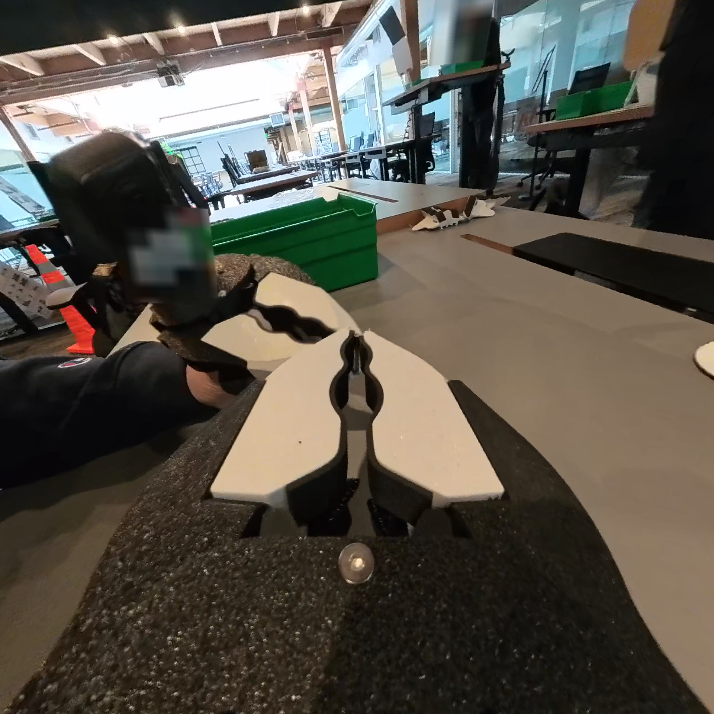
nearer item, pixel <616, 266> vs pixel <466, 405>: Pixel <466, 405>
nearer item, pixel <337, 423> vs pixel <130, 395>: Pixel <337, 423>
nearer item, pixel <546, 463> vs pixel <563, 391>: Pixel <546, 463>
